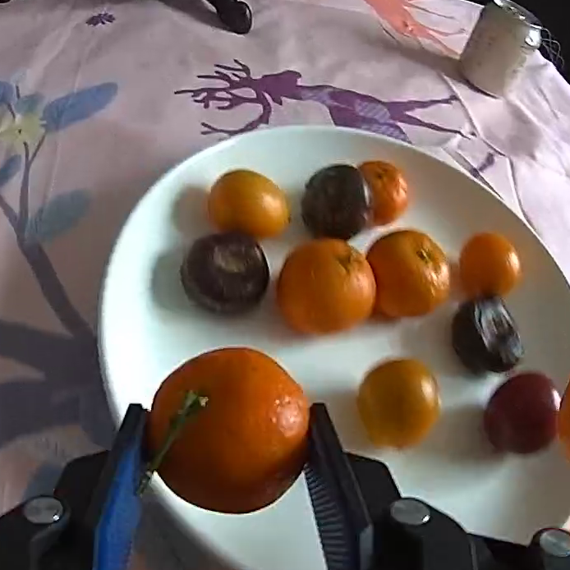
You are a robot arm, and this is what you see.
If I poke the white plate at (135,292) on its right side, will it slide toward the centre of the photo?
No.
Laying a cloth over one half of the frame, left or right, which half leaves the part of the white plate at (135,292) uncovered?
Right.
